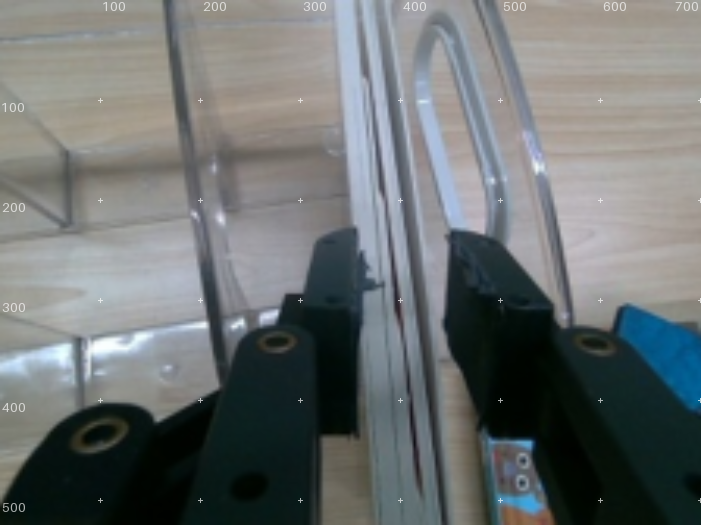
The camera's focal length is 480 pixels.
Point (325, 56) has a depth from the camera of 28.0 centimeters.
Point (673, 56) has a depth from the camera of 30.8 centimeters.
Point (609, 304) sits 26.3 centimeters from the camera.
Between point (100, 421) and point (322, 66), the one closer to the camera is point (100, 421).
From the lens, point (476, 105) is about 12.9 centimeters away.
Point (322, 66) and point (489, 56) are 17.9 centimeters apart.
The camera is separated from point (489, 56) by 11.9 centimeters.
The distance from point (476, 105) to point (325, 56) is 17.8 centimeters.
